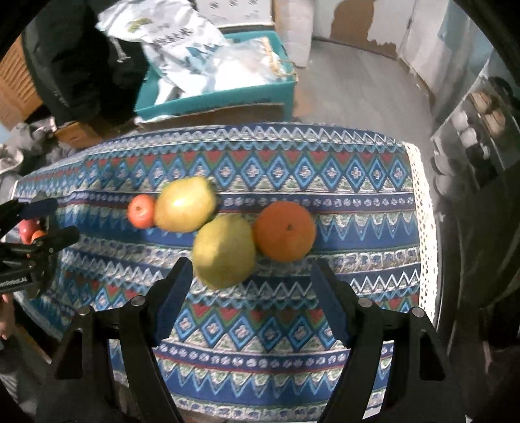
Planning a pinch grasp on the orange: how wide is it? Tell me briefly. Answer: Somewhere near 6.5 centimetres.
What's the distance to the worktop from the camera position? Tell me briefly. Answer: 21.3 centimetres, roughly.
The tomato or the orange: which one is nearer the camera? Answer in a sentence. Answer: The nearer one is the orange.
